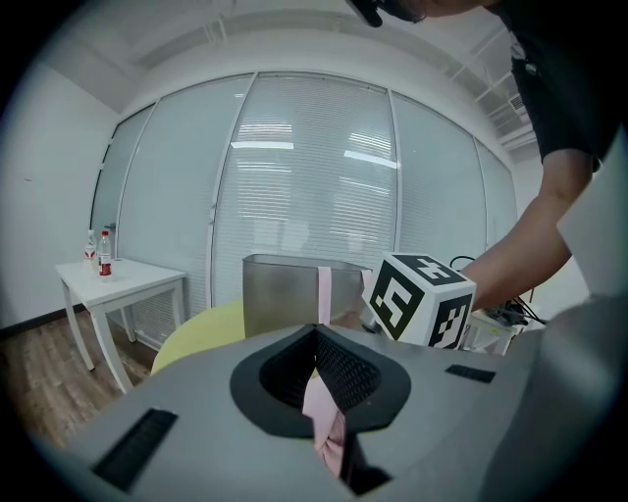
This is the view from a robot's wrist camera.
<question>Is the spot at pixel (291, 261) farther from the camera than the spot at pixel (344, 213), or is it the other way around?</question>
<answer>spot at pixel (344, 213)</answer>
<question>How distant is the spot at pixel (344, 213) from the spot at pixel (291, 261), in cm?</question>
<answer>44.0</answer>
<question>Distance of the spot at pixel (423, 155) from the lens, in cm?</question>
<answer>82.6</answer>
